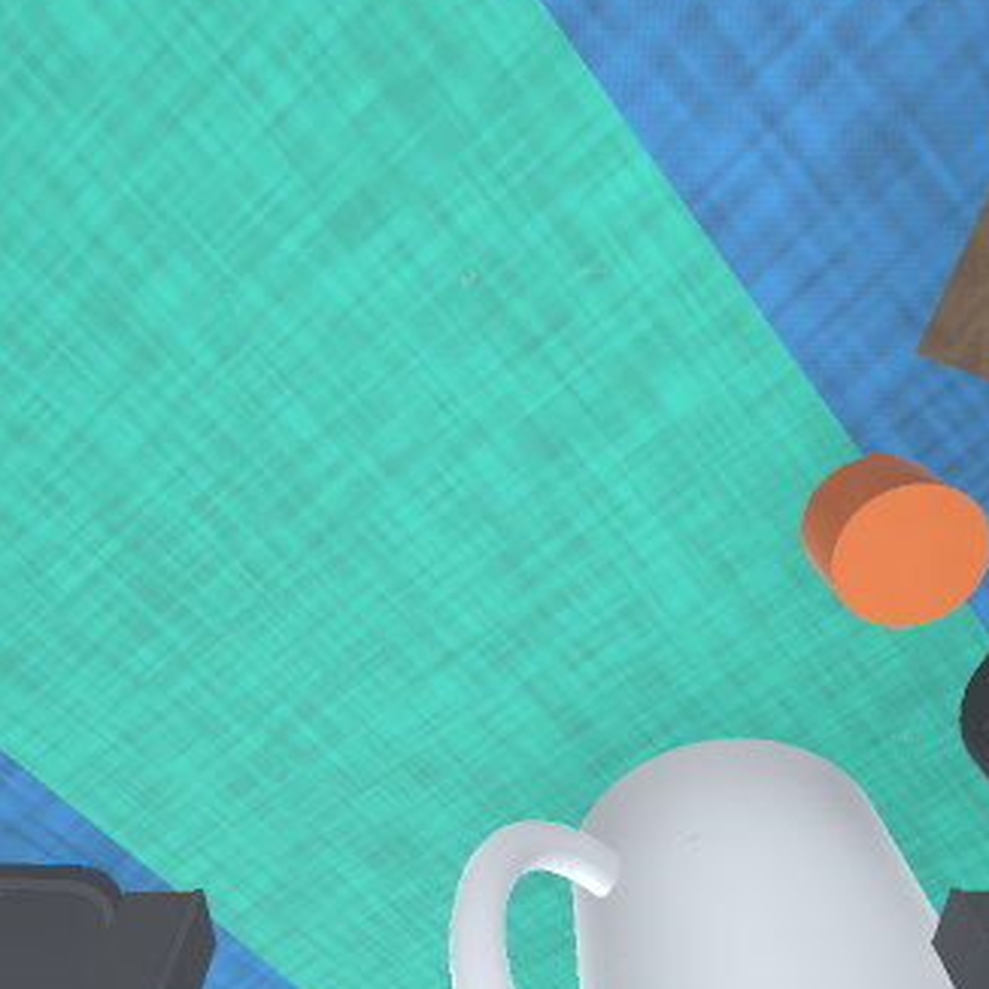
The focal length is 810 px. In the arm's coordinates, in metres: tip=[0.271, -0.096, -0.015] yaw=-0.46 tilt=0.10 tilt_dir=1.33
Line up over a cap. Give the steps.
Cap: at (896, 541)
Spot straight below the gripper: (555, 639)
Gap right in the image ≈ 0.065 m
Gap up in the image ≈ 0.033 m
Image right, in the arm's axes = (cos(yaw), sin(yaw)) = (cos(-0.46), sin(-0.46)) = (0.896, -0.444)
Image up, in the arm's axes = (-sin(yaw), cos(yaw)) = (0.444, 0.896)
Move = gap right × image right + gap up × image up = 0.065 × (0.896, -0.444) + 0.033 × (0.444, 0.896) = (0.073, 0.001) m
New position = tip + move = (0.271, -0.096) + (0.073, 0.001) = (0.344, -0.095) m
Distance to move = √(0.073² + 0.001²) = 0.073 m
Lined up to begin with (within 0.02 m)? 0.073 ≥ 0.02, so no
